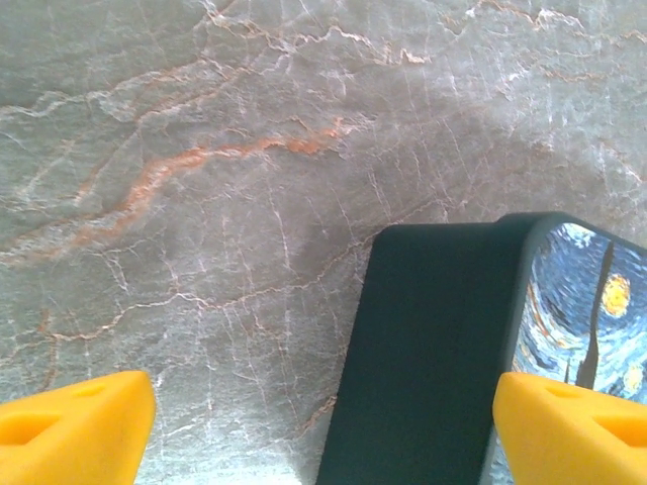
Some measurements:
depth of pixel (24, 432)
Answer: about 0.072 meters
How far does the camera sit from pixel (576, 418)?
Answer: about 0.068 meters
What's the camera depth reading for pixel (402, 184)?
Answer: about 0.173 meters
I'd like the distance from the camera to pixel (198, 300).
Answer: about 0.138 meters
